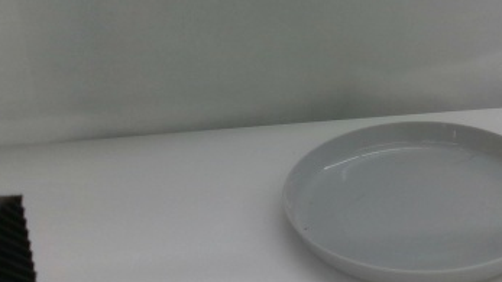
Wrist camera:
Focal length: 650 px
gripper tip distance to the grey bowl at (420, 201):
14.3 in
